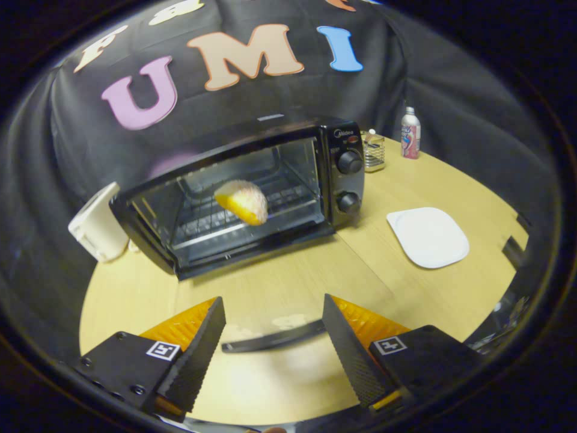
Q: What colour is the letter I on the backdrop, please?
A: Blue
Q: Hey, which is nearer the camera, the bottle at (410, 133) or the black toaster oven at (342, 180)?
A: the black toaster oven
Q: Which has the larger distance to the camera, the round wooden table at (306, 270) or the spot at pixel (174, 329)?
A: the round wooden table at (306, 270)
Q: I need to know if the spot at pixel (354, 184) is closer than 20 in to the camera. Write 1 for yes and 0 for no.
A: 1
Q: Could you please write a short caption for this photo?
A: Robot gripper facing a toaster oven
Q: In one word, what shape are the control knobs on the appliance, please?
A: Round
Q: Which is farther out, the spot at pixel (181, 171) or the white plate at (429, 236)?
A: the white plate at (429, 236)
